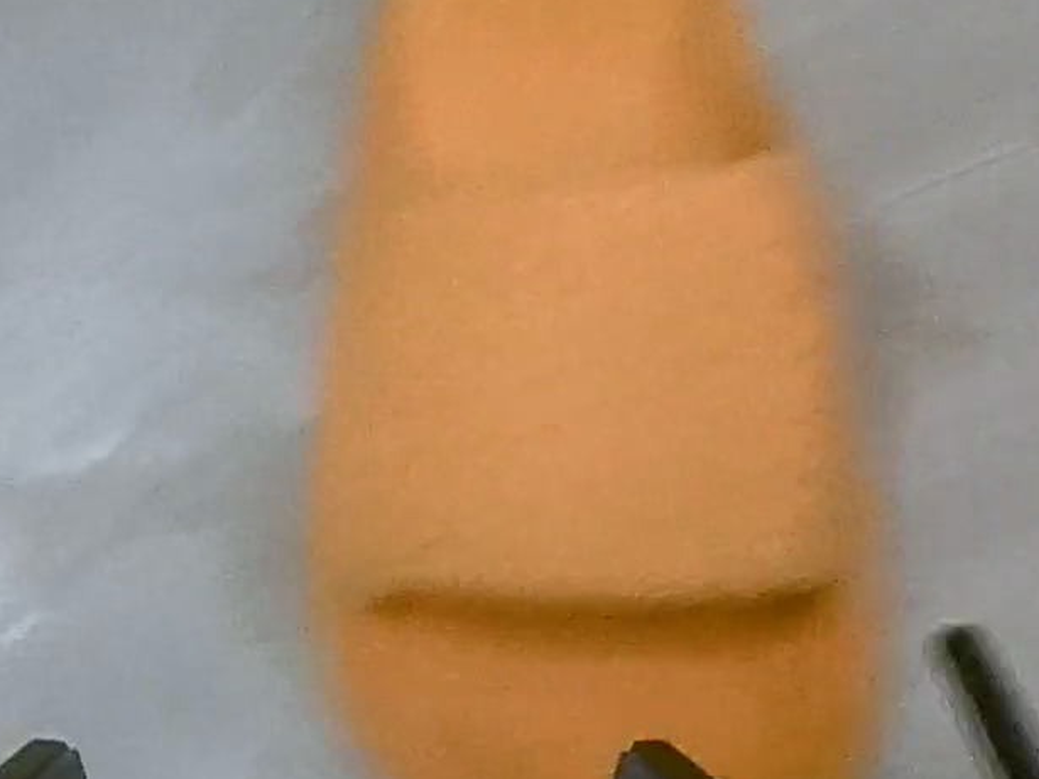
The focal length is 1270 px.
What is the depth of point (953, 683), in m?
0.23
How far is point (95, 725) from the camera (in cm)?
27.1
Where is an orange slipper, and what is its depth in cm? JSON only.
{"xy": [590, 494], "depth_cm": 20.0}
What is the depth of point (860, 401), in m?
0.26
